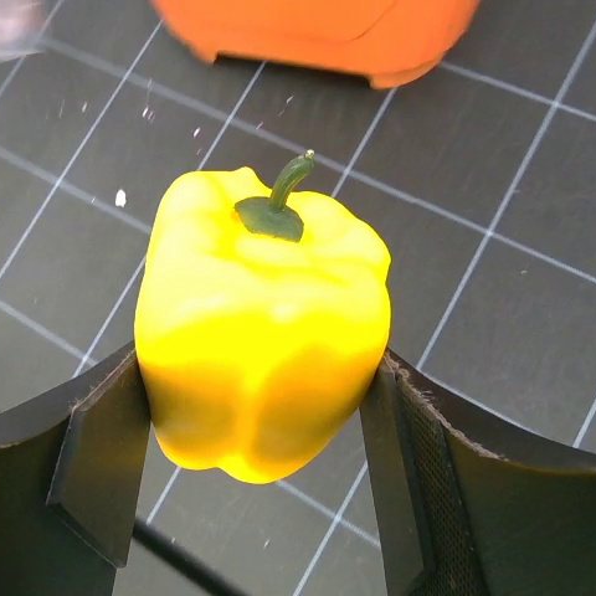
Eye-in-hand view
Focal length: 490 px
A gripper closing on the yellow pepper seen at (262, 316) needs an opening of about 6 centimetres.
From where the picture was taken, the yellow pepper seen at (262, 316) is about 10 centimetres away.
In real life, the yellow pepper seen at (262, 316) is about 9 centimetres long.
